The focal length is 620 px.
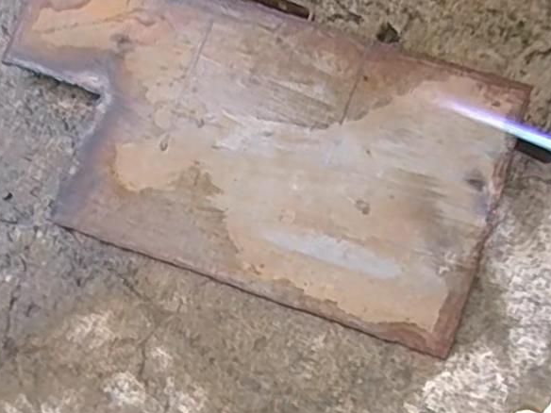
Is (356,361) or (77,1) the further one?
(77,1)

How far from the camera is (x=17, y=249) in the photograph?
0.58m

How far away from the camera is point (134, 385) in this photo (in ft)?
1.77

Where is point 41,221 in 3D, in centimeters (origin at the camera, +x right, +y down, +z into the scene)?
(-22.5, 1.4, 59.1)

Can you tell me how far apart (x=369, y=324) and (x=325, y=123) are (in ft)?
0.61

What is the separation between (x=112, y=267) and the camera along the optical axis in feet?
1.89

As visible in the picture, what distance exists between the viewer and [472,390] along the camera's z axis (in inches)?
20.88

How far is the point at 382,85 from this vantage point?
1.895ft

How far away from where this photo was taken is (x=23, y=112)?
0.63m

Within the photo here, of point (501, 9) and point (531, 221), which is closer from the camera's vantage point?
point (531, 221)

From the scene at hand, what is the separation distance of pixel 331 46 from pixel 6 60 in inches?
12.65

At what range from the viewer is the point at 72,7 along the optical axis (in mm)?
617

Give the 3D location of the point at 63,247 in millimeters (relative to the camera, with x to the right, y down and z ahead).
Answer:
(-201, 39, 581)

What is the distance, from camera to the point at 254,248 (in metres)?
0.56

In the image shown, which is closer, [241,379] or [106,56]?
[241,379]

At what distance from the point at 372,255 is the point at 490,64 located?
235 mm

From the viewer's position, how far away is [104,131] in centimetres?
59.5

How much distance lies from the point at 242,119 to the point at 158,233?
0.433 ft

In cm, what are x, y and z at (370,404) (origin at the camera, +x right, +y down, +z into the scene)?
(8.2, 17.3, 53.1)

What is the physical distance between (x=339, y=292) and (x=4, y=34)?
44.0cm

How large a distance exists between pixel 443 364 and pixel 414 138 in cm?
20.3
